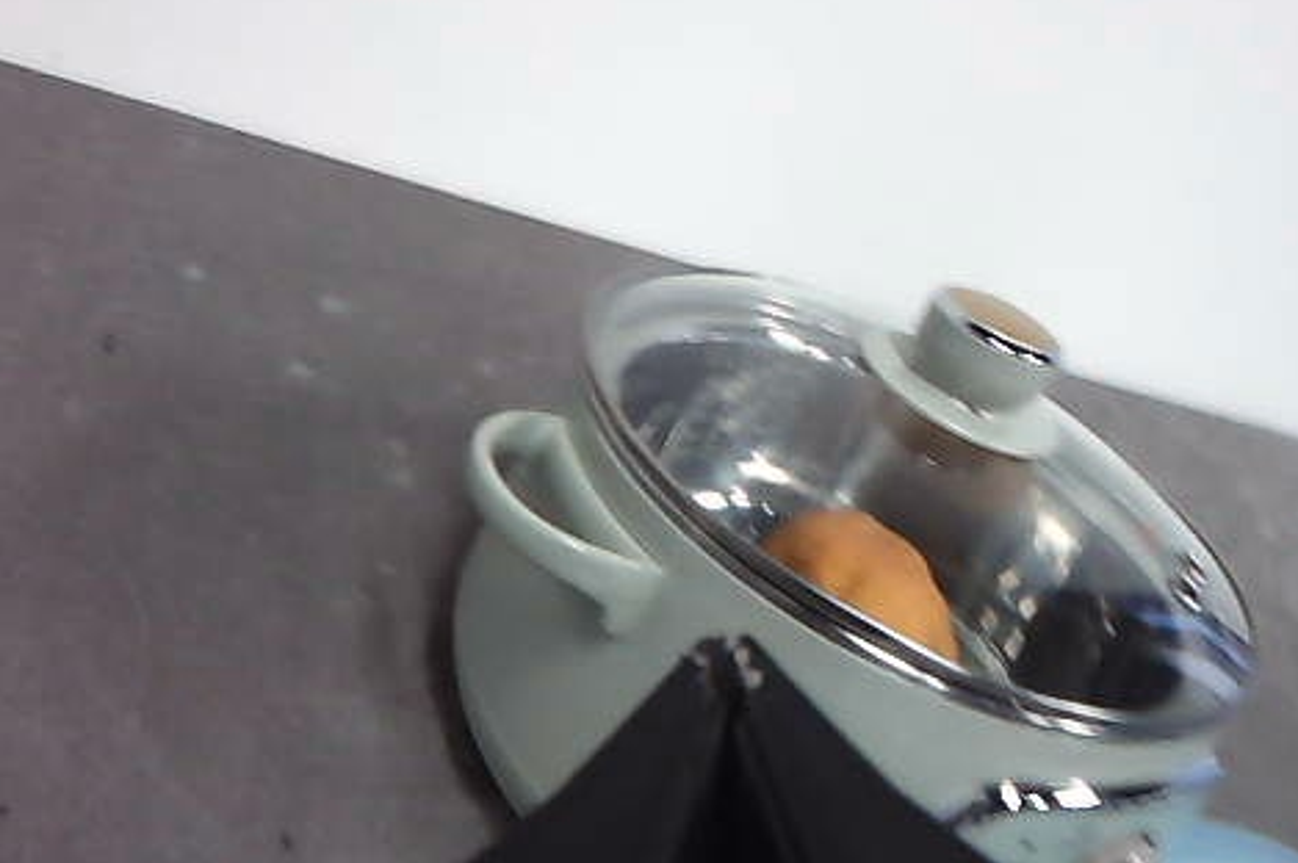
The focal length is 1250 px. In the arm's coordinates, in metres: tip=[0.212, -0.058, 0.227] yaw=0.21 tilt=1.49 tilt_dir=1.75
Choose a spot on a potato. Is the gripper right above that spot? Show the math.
Potato: at (864, 568)
Going straight down, the gripper lands: below the image
Offset right in the image: about 0.098 m
Offset up in the image: about 0.250 m
Image right, in the arm's axes = (cos(yaw), sin(yaw)) = (cos(0.21), sin(0.21)) = (0.978, 0.208)
Image up, in the arm's axes = (-sin(yaw), cos(yaw)) = (-0.208, 0.978)
Move = offset right * image right + offset up * image up = 0.098 * (0.978, 0.208) + 0.250 * (-0.208, 0.978) = (0.044, 0.265) m
Target = tip + move = (0.212, -0.058) + (0.044, 0.265) = (0.256, 0.207) m
Length of the move = sqrt(0.044^2 + 0.265^2) = 0.269 m
Lined up (within 0.02 m)? 0.269 >= 0.02, so no
